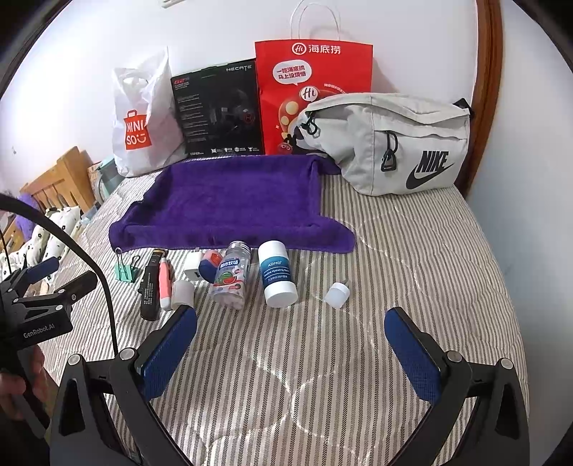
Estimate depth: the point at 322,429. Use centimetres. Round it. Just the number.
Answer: 15
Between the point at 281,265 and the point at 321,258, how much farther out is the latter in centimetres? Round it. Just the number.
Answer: 4
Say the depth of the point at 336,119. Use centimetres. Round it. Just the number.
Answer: 33
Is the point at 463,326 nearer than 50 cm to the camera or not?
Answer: yes
